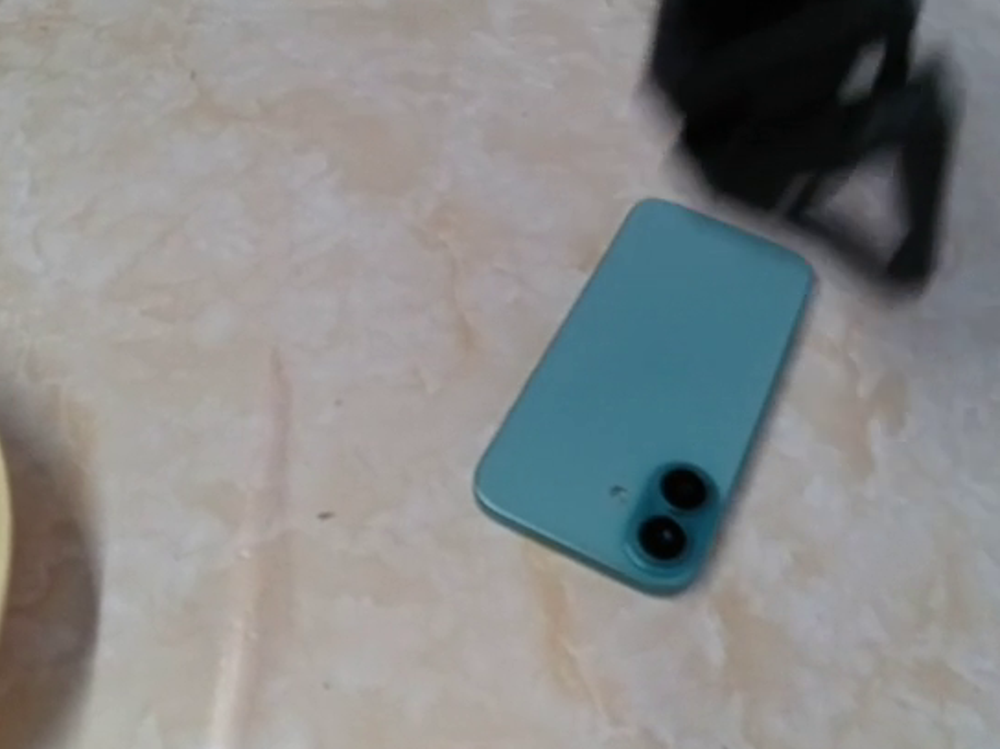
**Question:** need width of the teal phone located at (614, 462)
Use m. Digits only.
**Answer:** 0.072

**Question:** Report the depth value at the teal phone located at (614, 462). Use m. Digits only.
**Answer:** 0.284

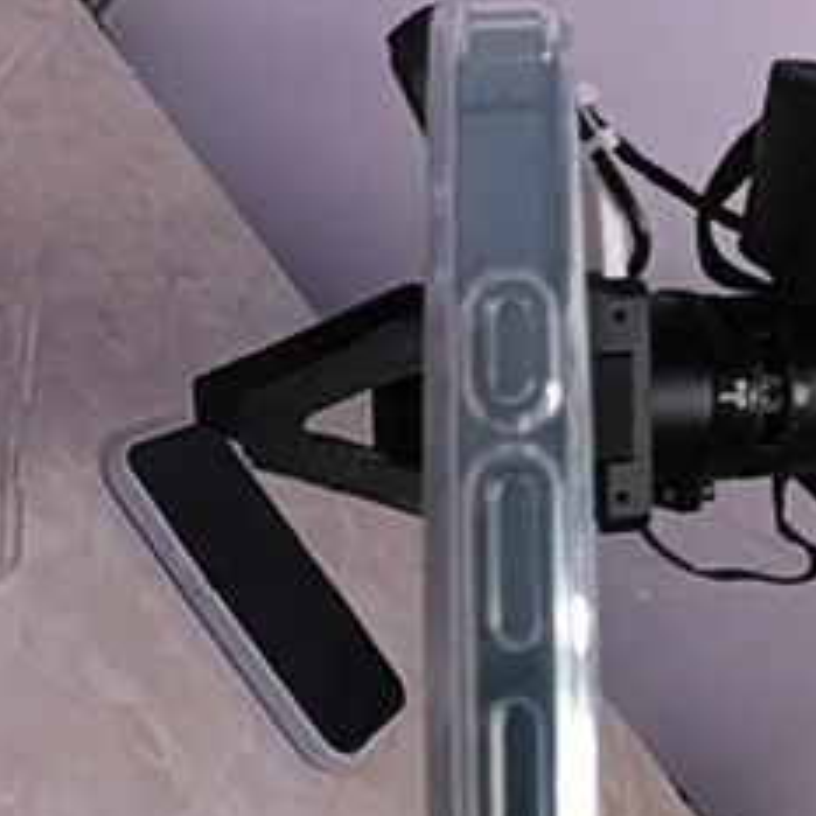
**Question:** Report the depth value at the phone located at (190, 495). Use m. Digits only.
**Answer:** 0.479

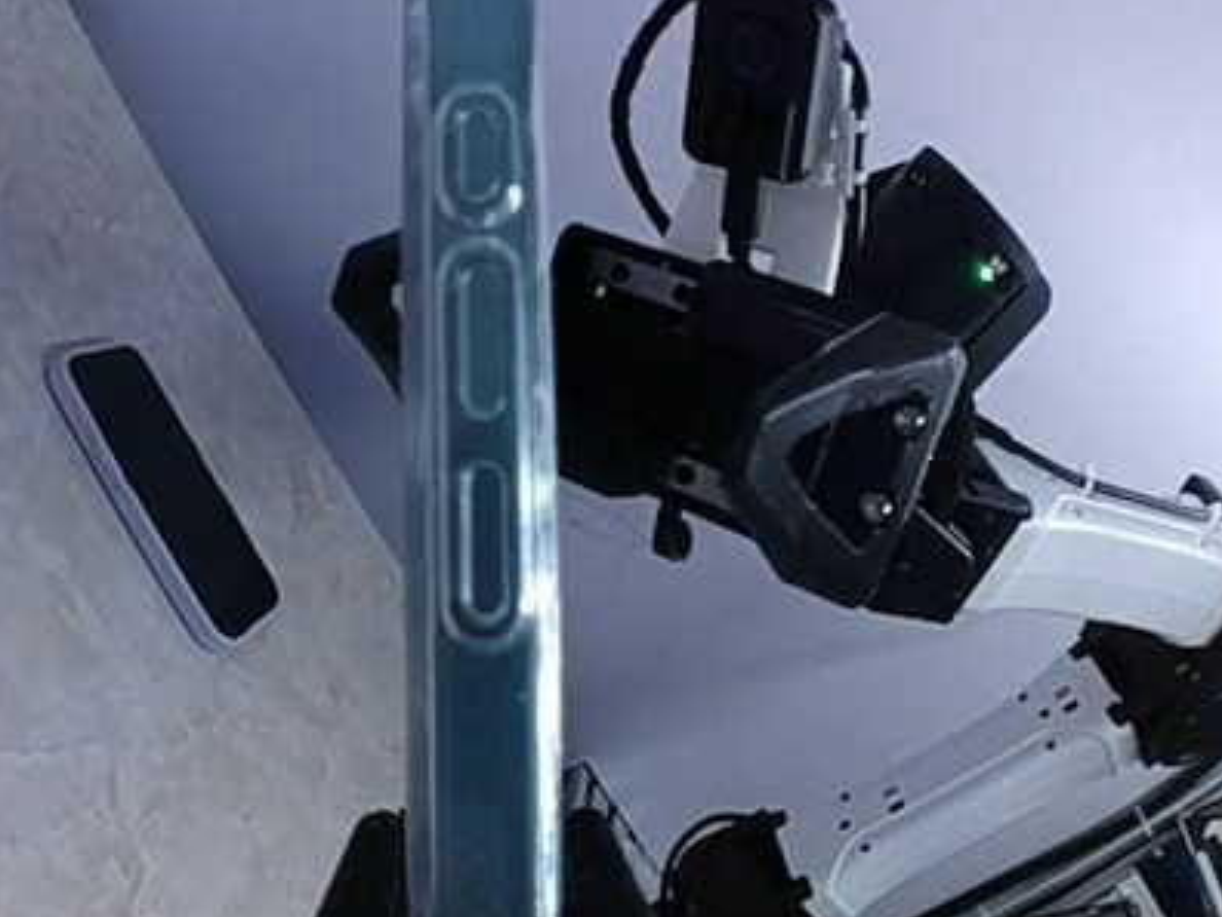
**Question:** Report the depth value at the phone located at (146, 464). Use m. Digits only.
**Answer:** 0.478

